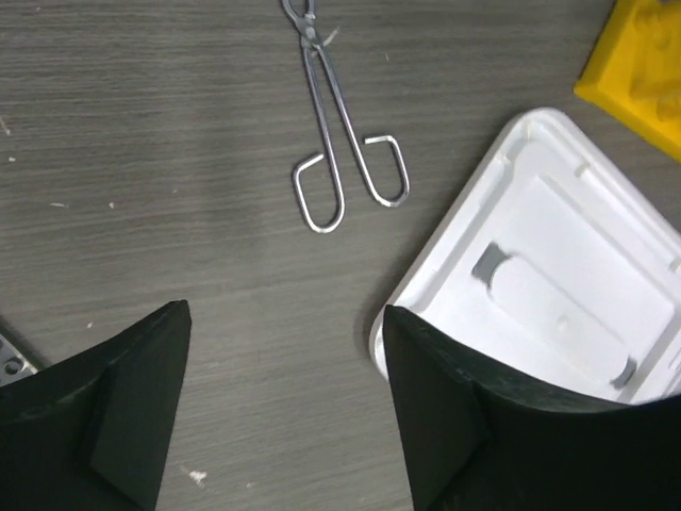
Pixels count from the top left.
(1) Horizontal direction for moving the white lid at pixel <557, 277> to the yellow rack at pixel <660, 79>? (left/right)
A: left
B: right
Solution: B
(2) fingertips short of the white lid at pixel <557, 277> after moving the gripper 6.7 centimeters forward?
A: Yes
B: No
Solution: A
(3) which way does the yellow rack at pixel <660, 79> move in the image to get to the white lid at pixel <557, 277>, up or down?
A: down
B: up
Solution: A
(4) Would going 30 centimeters forward take the gripper's fingertips beyond the yellow rack at pixel <660, 79>?
A: Yes
B: No
Solution: A
